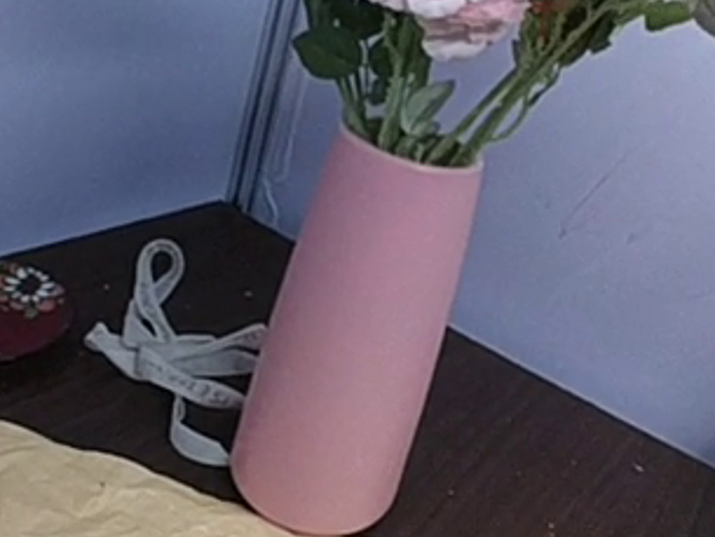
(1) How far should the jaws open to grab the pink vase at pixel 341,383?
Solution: About 4.1 inches.
